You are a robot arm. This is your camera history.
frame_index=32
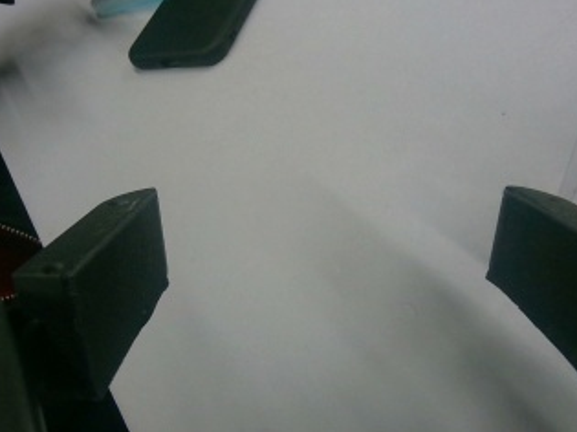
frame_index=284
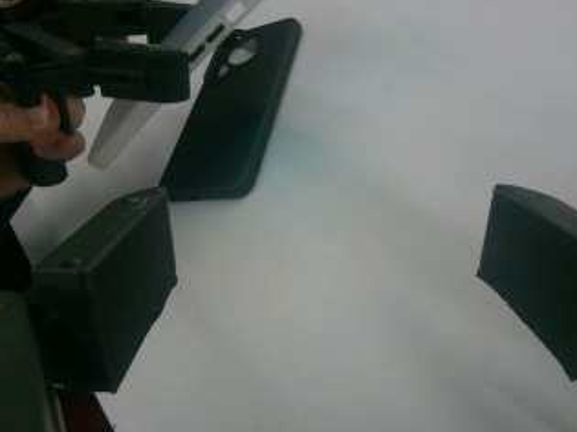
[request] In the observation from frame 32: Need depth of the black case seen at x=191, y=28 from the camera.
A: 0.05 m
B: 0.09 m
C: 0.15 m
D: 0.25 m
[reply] D
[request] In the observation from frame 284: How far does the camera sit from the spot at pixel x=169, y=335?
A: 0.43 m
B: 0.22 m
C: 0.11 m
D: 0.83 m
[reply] B
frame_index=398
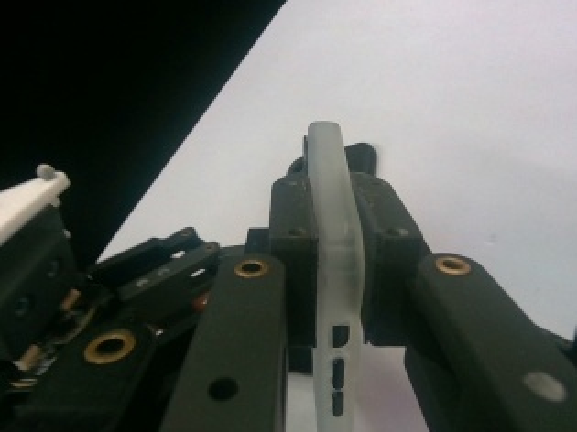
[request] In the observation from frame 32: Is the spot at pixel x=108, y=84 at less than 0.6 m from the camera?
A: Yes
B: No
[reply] A
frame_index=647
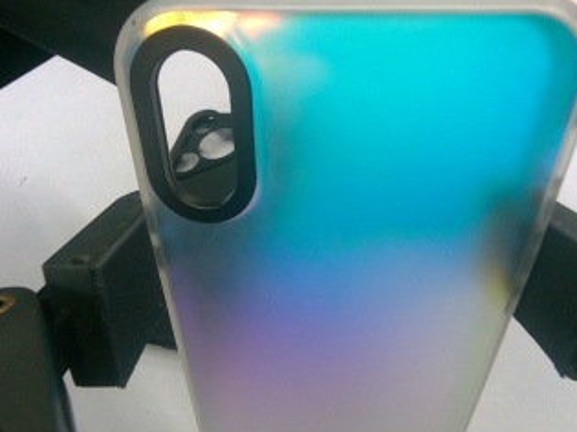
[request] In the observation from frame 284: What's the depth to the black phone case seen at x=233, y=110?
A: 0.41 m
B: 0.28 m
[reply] B
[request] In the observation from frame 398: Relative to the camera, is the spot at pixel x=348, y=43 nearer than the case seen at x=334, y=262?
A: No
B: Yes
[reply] A
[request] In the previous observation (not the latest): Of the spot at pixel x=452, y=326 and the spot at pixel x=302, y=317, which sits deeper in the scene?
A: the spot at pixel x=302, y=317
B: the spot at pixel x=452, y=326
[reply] A
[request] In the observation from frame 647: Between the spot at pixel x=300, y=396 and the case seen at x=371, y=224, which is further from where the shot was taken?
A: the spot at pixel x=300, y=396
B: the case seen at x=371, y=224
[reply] A
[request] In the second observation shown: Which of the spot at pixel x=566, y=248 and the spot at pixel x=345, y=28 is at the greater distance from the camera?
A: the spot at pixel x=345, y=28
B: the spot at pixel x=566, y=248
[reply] A
